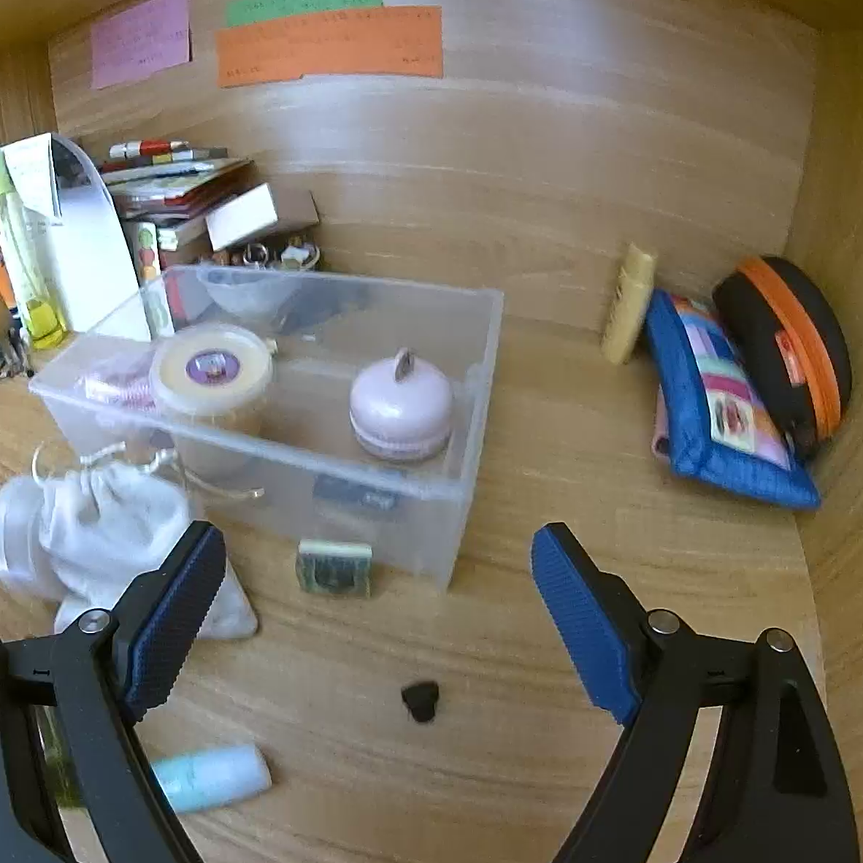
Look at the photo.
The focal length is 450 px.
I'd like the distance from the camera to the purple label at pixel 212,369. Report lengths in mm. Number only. 225
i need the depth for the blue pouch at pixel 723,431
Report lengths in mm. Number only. 200
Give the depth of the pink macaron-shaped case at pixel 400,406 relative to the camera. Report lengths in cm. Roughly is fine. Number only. 25
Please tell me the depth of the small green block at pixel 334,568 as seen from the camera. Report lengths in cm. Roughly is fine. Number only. 20
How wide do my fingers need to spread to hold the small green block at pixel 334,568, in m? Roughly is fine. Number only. 0.04
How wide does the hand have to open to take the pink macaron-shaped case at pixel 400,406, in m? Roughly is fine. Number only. 0.06
